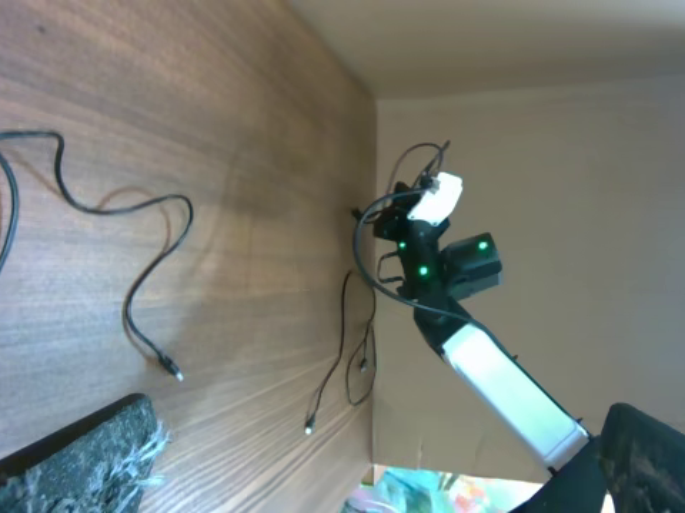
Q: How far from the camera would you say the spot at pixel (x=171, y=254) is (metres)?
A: around 0.44 m
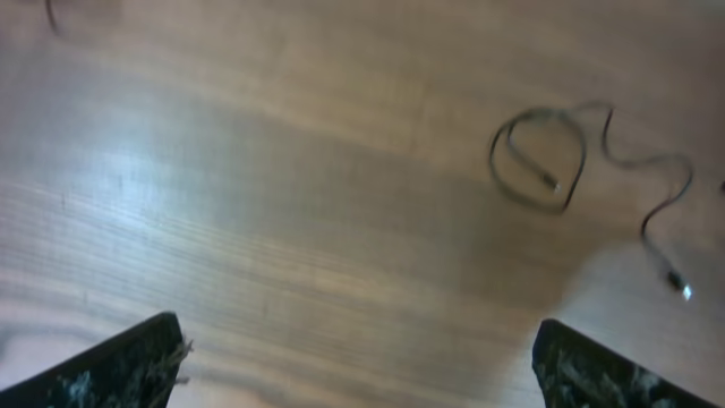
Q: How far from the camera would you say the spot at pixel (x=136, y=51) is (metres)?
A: around 0.35 m
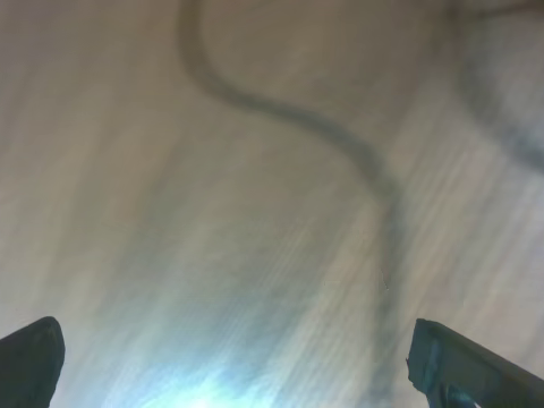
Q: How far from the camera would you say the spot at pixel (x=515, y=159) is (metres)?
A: around 0.17 m
